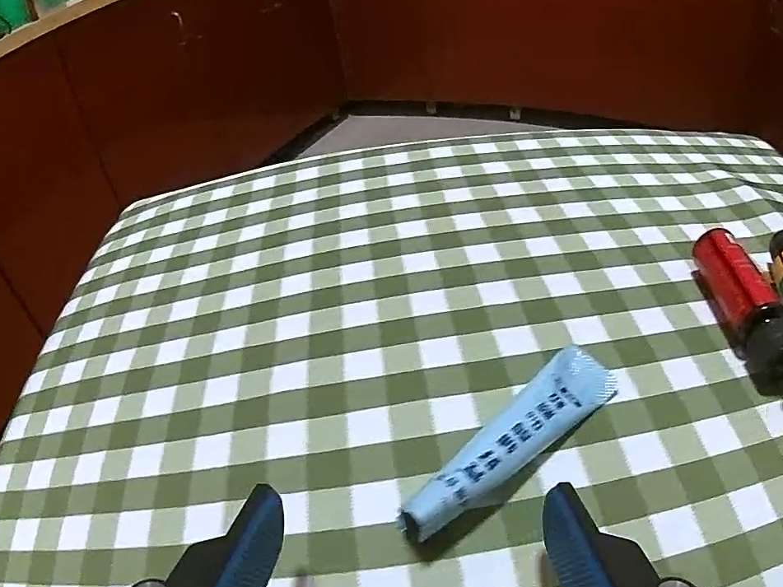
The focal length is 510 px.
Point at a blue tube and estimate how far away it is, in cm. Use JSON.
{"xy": [510, 441], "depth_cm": 14.2}
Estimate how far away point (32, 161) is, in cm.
75.8
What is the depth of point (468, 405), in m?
0.171
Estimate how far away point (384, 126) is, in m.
1.742
